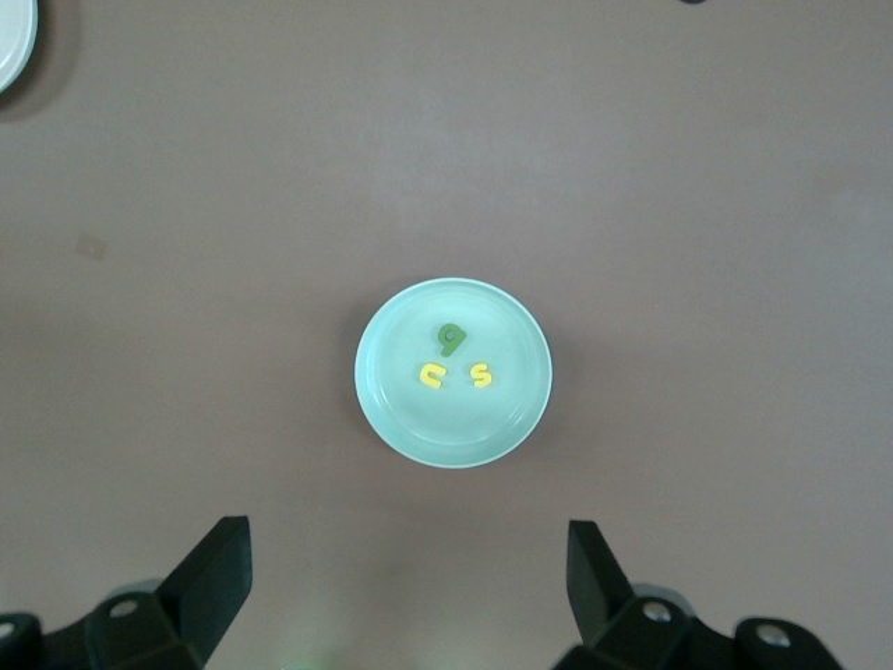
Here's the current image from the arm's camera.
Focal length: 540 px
Prompt: Check whether the blue plate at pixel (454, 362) sits less than 20 centimetres away from the jaw tips.
Response: No

